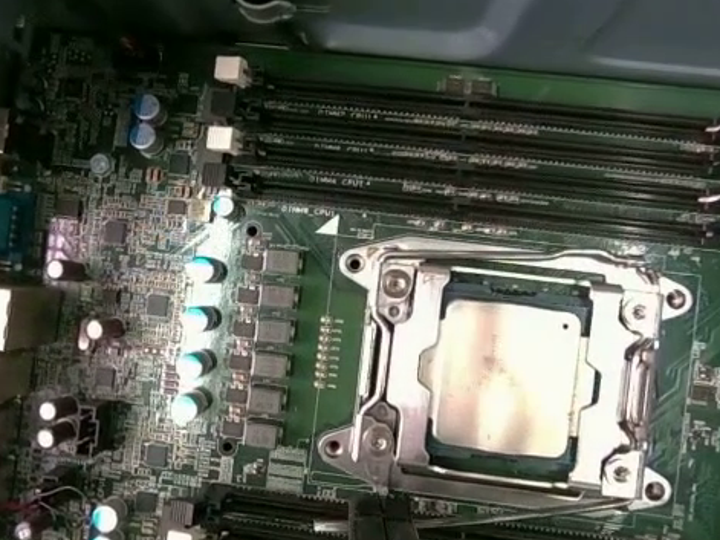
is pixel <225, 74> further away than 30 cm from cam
No

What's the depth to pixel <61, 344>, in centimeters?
18.4 cm

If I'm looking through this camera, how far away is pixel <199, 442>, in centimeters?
18.2 cm

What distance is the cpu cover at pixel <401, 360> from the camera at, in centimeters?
17.7 cm

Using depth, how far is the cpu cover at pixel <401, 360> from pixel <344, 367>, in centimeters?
1.8 cm

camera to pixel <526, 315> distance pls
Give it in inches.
6.9 in

